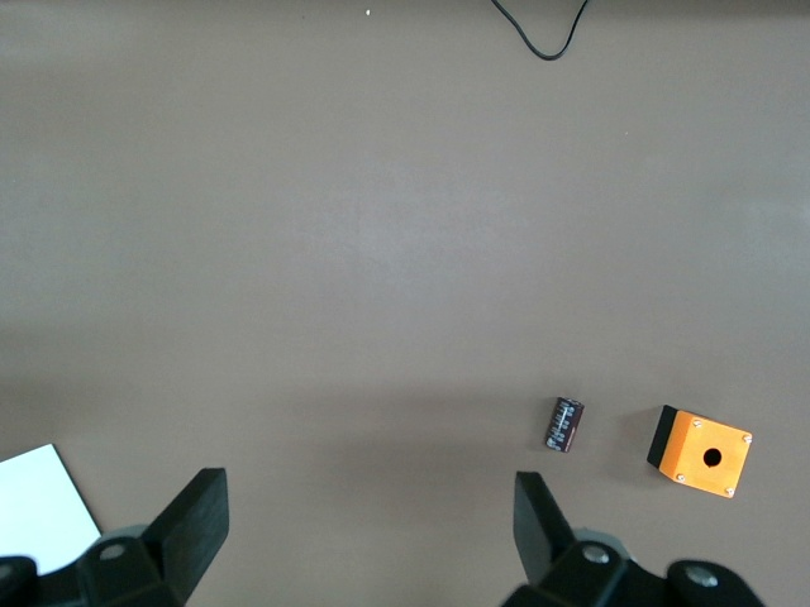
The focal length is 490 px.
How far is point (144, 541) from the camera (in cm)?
11.5
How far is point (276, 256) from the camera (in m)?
0.61
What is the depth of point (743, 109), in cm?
59.5
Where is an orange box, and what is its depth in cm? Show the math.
Location: (701, 452)
Edge pixels: (688, 484), (709, 419)
Apparent span = sqrt((709 - 688)^2 + (484 - 419)^2) = 68 px
True span ≈ 7.8 cm
Depth = focal length * true span / apparent span = 490 * 7.8 / 68 = 56.2 cm
